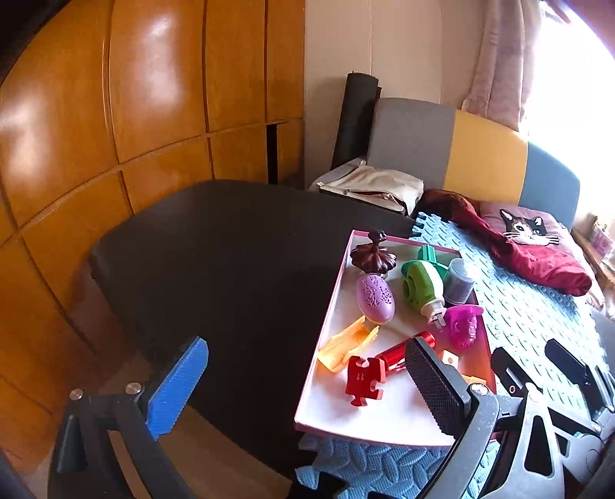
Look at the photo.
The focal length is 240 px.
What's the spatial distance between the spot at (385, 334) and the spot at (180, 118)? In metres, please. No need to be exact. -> Approx. 0.89 metres
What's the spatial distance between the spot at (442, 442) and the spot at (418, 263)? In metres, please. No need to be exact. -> Approx. 0.21 metres
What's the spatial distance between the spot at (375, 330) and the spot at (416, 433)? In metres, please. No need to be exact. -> Approx. 0.11 metres
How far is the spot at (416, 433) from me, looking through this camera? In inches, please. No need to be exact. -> Approx. 6 inches
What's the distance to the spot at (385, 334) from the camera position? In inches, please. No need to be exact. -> Approx. 10 inches
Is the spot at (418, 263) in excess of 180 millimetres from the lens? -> Yes
